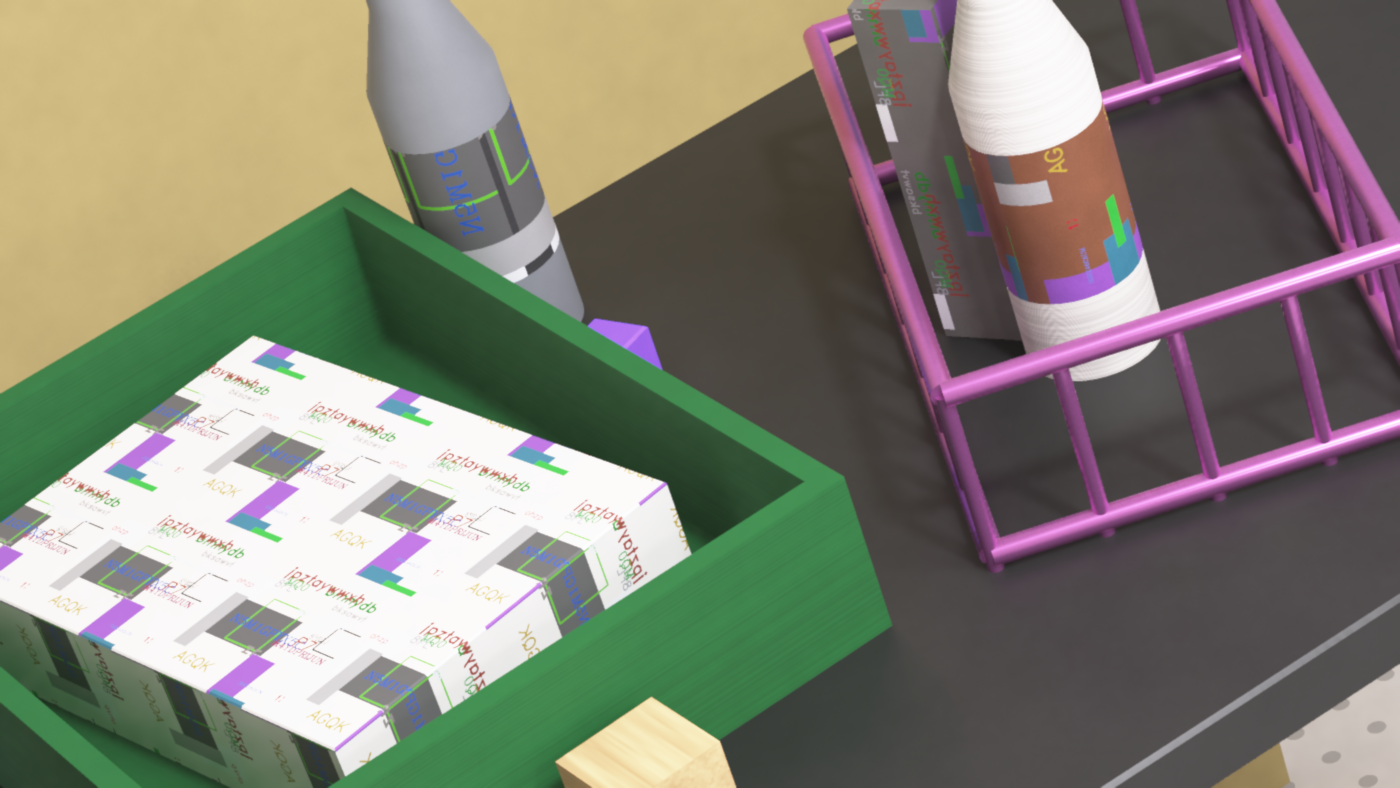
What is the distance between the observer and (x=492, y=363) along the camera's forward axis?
6.772 ft

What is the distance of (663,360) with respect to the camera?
208.0 cm

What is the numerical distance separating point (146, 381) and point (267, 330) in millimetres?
63

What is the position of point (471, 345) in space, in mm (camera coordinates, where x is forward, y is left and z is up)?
(2075, 102, 22)

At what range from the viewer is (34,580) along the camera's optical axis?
1.961m

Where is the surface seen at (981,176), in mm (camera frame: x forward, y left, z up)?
(1932, -117, 91)

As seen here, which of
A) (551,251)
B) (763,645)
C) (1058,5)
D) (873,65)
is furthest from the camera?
(1058,5)

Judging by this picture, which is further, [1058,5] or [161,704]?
[1058,5]

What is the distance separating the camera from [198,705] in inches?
73.57

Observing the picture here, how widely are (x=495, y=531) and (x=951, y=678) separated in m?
0.202

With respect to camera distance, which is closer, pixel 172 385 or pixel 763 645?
pixel 763 645

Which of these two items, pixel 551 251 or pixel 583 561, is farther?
pixel 551 251

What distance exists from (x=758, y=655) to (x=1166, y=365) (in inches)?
9.73

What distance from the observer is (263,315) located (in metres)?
2.118

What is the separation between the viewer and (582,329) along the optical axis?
197.3 cm

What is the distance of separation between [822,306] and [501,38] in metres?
0.508

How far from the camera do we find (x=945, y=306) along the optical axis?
6.622 ft

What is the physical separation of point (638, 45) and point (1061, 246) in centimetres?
68.8

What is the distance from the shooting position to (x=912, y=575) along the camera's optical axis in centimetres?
188.9

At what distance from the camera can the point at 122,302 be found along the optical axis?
247.0 centimetres

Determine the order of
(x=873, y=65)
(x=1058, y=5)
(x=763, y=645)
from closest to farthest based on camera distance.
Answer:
(x=763, y=645) < (x=873, y=65) < (x=1058, y=5)

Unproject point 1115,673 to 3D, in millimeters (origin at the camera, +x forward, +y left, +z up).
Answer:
(1797, -161, -108)

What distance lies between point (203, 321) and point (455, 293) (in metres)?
0.125
